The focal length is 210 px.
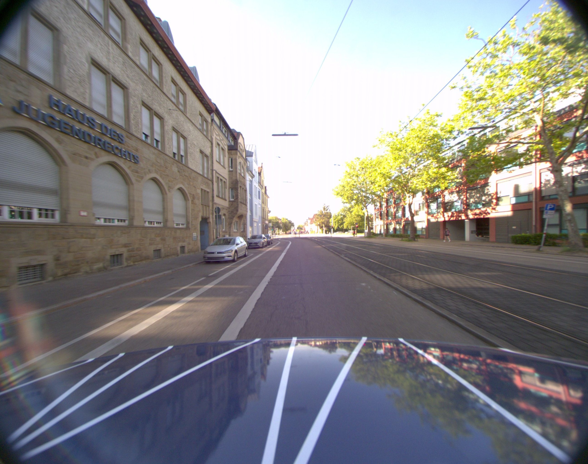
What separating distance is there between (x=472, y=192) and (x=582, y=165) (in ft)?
31.3

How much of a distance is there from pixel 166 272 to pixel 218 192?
13871 millimetres

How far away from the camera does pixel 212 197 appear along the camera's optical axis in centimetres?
1970

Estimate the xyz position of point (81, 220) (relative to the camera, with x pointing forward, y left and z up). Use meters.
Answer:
(7.77, 8.05, 0.51)

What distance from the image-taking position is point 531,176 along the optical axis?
18.1 m

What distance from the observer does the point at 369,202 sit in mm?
46856

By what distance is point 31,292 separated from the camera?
20.1 feet

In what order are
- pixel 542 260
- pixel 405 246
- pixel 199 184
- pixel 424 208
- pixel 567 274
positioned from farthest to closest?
pixel 424 208 → pixel 405 246 → pixel 199 184 → pixel 542 260 → pixel 567 274

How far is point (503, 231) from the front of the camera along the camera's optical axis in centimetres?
2073

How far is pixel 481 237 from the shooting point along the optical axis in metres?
25.0

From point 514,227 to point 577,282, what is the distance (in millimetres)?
19675

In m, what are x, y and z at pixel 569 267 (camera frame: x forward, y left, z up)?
(8.15, -10.85, -1.32)

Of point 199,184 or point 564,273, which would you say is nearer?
point 564,273

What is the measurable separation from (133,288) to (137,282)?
70 cm

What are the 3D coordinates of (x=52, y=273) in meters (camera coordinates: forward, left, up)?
(6.81, 7.99, -1.30)

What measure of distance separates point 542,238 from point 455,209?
15.4m

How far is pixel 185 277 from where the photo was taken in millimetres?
8444

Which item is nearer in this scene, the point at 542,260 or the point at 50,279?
the point at 50,279

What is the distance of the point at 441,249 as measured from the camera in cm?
1587

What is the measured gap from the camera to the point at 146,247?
36.4 feet

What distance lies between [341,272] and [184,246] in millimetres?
11889

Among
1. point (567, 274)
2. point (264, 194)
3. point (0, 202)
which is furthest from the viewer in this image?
point (264, 194)
